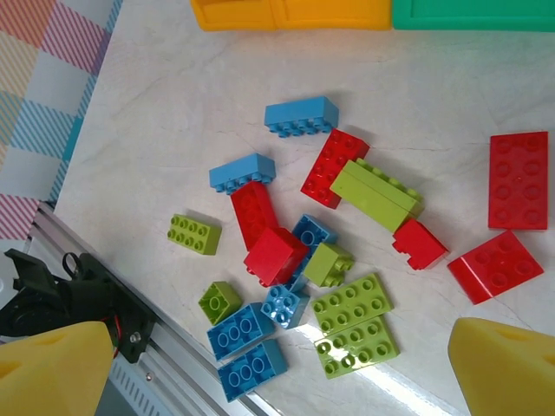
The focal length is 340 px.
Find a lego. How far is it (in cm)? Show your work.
Pixel: (277, 256)
Edges: (258, 278), (291, 233)
Apparent size = √((291 - 258)² + (278 - 233)²) = 56 px
Real size ≈ 4.6 cm
Distance = focal length · real size / apparent size = 340 · 4.6 / 56 = 27.9 cm
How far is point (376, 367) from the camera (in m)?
0.27
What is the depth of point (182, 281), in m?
0.40
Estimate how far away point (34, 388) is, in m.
0.07
